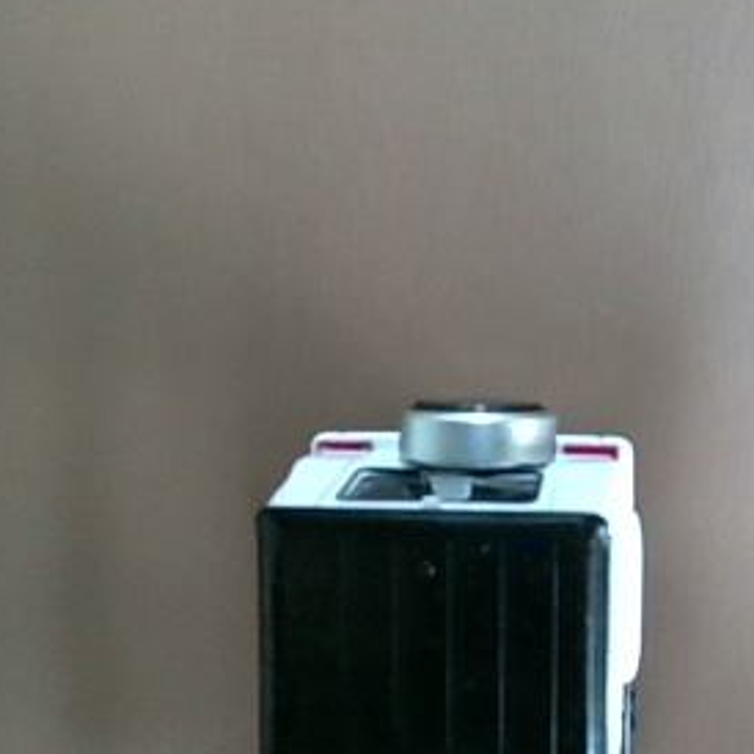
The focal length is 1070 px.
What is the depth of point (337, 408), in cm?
17.0
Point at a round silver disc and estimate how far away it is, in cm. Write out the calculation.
Pixel: (447, 436)
Opposite edges: (400, 434), (554, 434)
Size in the image = 554 − 400 = 154 px
Physical size ≈ 1.9 cm
Depth = focal length × physical size / size in the image = 1070 × 1.9 / 154 = 13.2 cm
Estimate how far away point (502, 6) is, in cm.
16.3
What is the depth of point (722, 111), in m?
0.162
